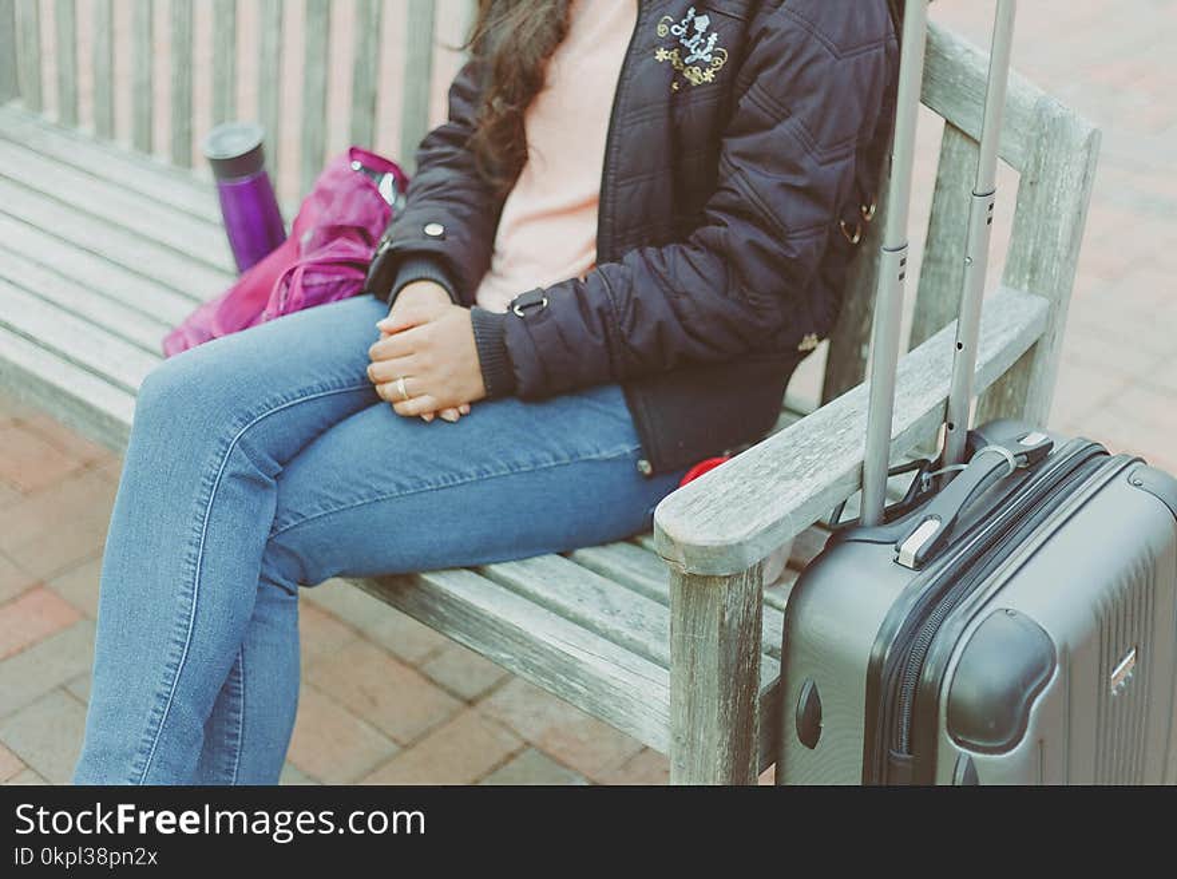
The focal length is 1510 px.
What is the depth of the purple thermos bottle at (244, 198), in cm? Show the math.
Edges: (226, 123), (262, 260)
True size ≈ 24.3 cm
Apparent size = √((262 - 226)² + (260 - 123)²) = 142 px
Depth = focal length × true size / apparent size = 1510 × 24.3 / 142 = 258.4 cm
